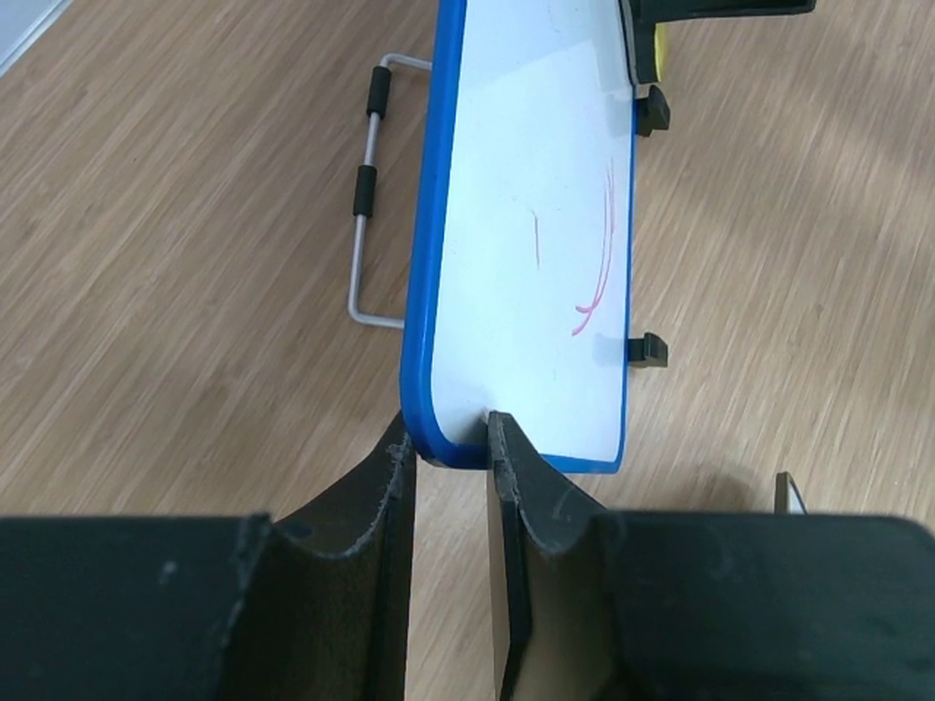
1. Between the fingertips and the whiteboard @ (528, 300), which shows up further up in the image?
the whiteboard @ (528, 300)
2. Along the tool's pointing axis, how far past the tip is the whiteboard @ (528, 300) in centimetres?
about 4.2 cm
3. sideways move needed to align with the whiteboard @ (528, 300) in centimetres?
right by 2.2 cm
